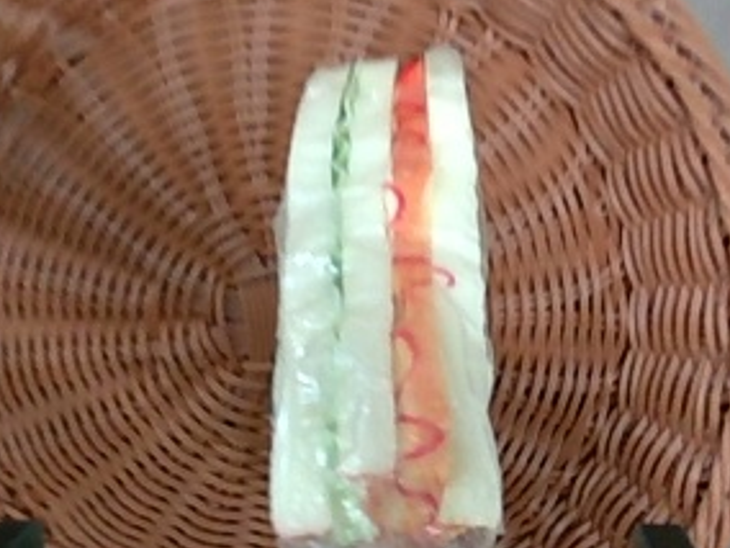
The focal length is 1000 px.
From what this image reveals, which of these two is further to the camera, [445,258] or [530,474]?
[530,474]

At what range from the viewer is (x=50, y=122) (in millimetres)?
315

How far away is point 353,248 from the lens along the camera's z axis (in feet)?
0.847

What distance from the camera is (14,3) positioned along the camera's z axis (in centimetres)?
29.2

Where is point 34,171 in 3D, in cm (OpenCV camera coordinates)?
(-10.4, -3.3, 31.8)

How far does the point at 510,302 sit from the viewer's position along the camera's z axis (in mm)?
316

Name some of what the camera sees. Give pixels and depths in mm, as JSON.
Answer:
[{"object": "sandwich", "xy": [384, 322], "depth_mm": 254}]

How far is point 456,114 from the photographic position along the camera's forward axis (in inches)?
10.76

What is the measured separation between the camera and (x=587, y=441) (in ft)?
1.067

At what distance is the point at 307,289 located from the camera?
0.856 ft

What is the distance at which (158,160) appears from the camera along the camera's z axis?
31.6cm

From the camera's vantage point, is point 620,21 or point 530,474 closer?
point 620,21

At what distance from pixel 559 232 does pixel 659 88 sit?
0.061 m

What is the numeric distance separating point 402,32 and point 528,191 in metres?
0.064

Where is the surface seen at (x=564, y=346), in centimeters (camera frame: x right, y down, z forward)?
(6.4, 2.3, 31.9)

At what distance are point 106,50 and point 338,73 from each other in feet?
0.250

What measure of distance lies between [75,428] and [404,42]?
0.535 feet

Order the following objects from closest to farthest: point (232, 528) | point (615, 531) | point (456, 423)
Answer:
point (456, 423)
point (615, 531)
point (232, 528)
